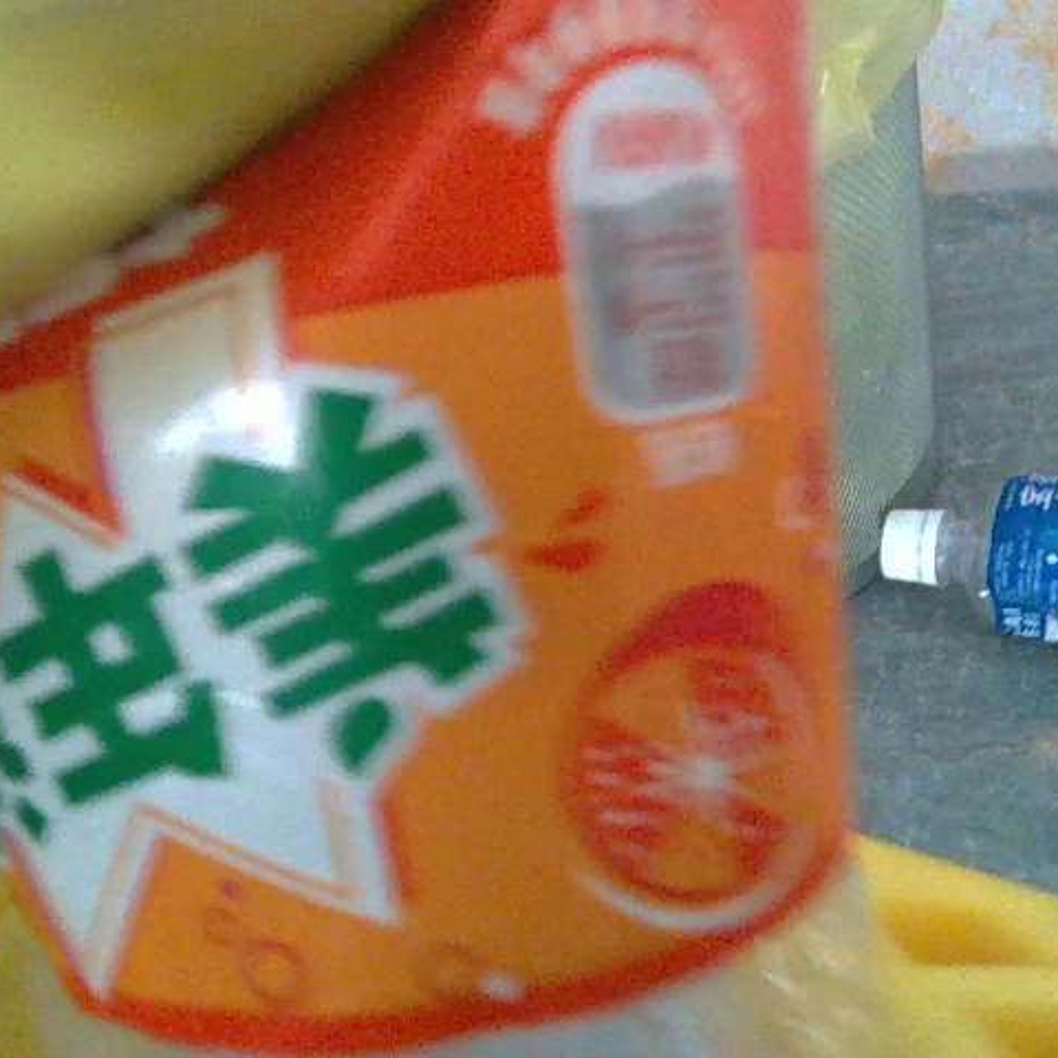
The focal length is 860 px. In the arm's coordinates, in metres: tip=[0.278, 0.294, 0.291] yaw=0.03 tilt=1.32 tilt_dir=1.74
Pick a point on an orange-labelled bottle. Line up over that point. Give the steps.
Orange-labelled bottle: pixel (393, 618)
Spot straight below the gripper: (448, 845)
Offset right in the image: about 0.021 m (as if seen from straight overhead; perspective puts the point's pixel left of the landing spot)
Offset up in the image: about -0.011 m (as if seen from straight overhead; perspective puts the point's pixel above the landing spot)
Image right, in the arm's axes = (cos(yaw), sin(yaw)) = (cos(0.03), sin(0.03)) = (1.000, 0.030)
Image up, in the arm's axes = (-sin(yaw), cos(yaw)) = (-0.030, 1.000)
Move = offset right * image right + offset up * image up = 0.021 * (1.000, 0.030) + (-0.011) * (-0.030, 1.000) = (0.021, -0.010) m
Goal = tip + move = (0.278, 0.294) + (0.021, -0.010) = (0.299, 0.284) m
Length of the move = sqrt(0.021^2 + (-0.010)^2) = 0.023 m
Lined up before the move (within 0.02 m)? 0.023 >= 0.02, so no
